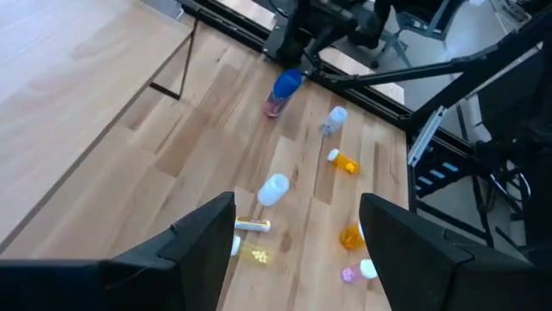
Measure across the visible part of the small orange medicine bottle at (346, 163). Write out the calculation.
Real size ~ 6.9 cm
Opposite edges: (329, 152), (357, 171)
Size in the image = sqrt((357 - 329)**2 + (171 - 152)**2) = 34 px
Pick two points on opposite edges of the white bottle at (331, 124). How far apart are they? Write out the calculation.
Real size ~ 6.9 cm
Opposite edges: (325, 134), (343, 108)
Size in the image = sqrt((343 - 325)**2 + (134 - 108)**2) = 32 px
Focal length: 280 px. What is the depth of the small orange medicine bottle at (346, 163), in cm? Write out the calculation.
Distance from the camera = focal length * real size / size in the image = 280 * 6.9 / 34 = 56.8 cm
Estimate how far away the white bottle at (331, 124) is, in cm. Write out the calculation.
Distance from the camera = focal length * real size / size in the image = 280 * 6.9 / 32 = 60.4 cm
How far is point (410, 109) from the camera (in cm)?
73.4
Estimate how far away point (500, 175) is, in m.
2.254
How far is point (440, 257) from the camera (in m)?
0.062
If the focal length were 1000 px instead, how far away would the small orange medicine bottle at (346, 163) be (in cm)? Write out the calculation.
Distance from the camera = focal length * real size / size in the image = 1000 * 6.9 / 34 = 202.9 cm
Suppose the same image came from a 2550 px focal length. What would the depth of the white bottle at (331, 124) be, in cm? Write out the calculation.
Distance from the camera = focal length * real size / size in the image = 2550 * 6.9 / 32 = 549.8 cm
